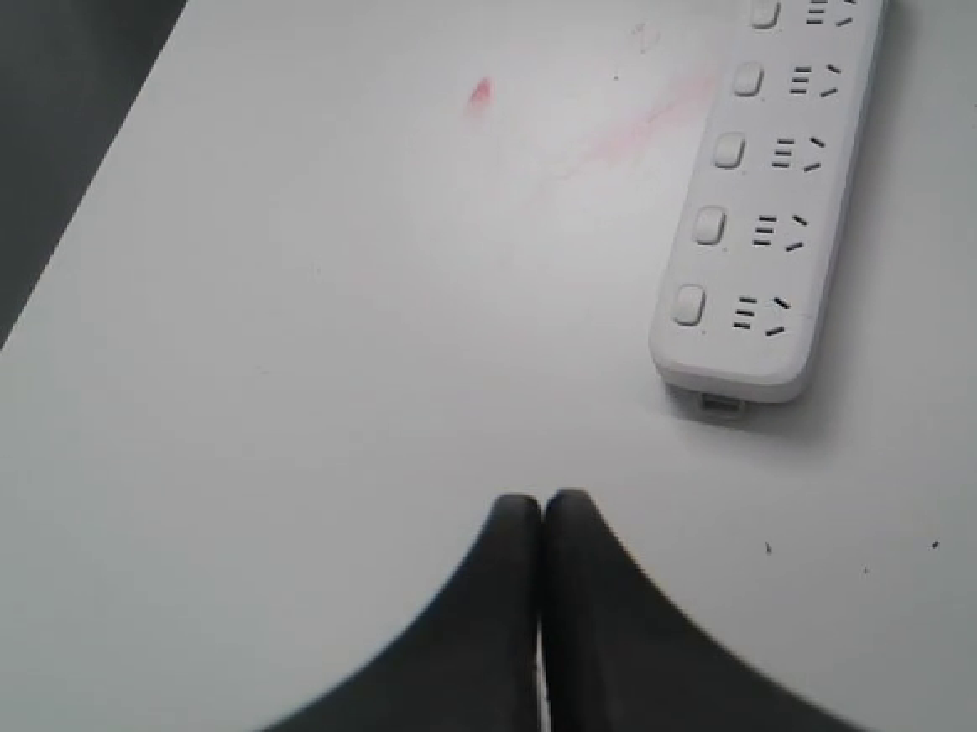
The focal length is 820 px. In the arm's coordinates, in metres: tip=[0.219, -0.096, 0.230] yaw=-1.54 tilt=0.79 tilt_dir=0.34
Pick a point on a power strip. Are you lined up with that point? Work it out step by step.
Power strip: pixel (744, 289)
Going straight down, the gripper lands at: (722, 663)
Offset right in the image ≈ 0.027 m
Offset up in the image ≈ 0.156 m
Image right, in the arm's axes = (cos(yaw), sin(yaw)) = (cos(-1.54), sin(-1.54)) = (0.031, -1.000)
Image up, in the arm's axes = (-sin(yaw), cos(yaw)) = (1.000, 0.031)
Move = offset right × image right + offset up × image up = 0.027 × (0.031, -1.000) + 0.156 × (1.000, 0.031) = (0.157, -0.022) m
Target = tip + move = (0.219, -0.096) + (0.157, -0.022) = (0.376, -0.118) m
Distance to move = √(0.157² + (-0.022)²) = 0.159 m
Lined up (within 0.02 m)? 0.159 ≥ 0.02, so no
